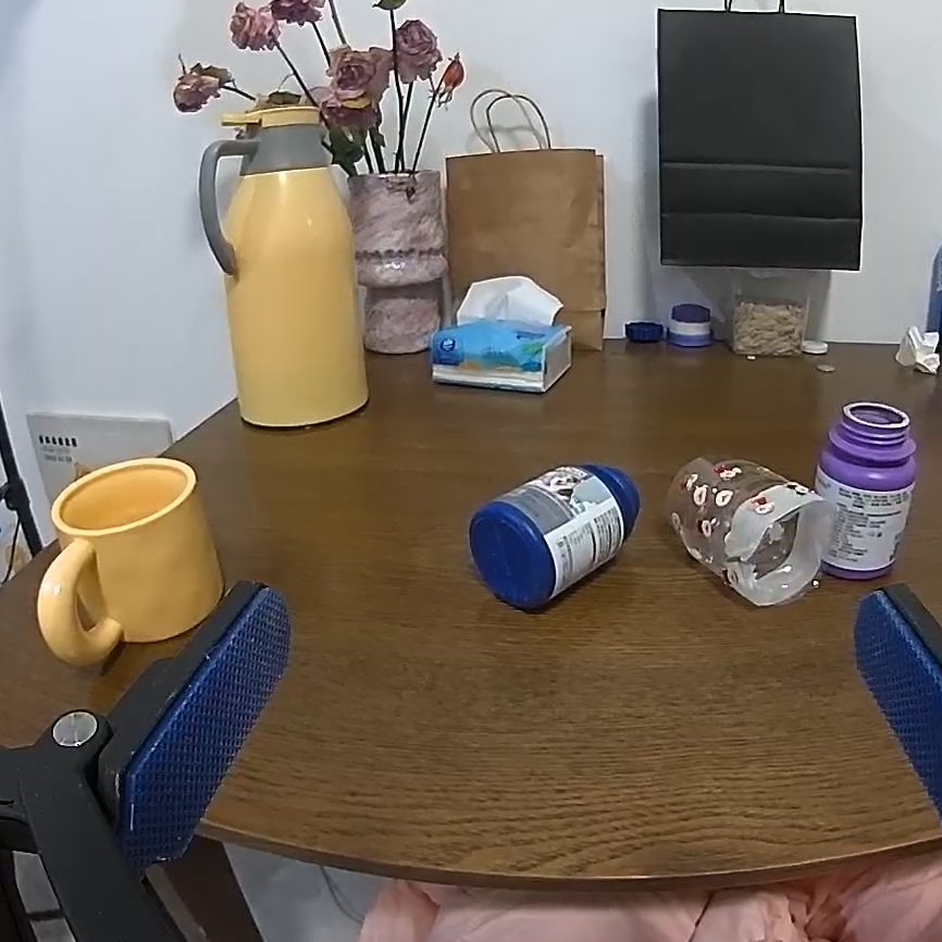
The blue-capped jar seen at <559, 527> is placed, relative to the yellow mug, to the right in this shot.
compared to the blue-capped jar seen at <559, 527>, the purple-lidded jar seen at <867, 468> is more to the right in this shot.
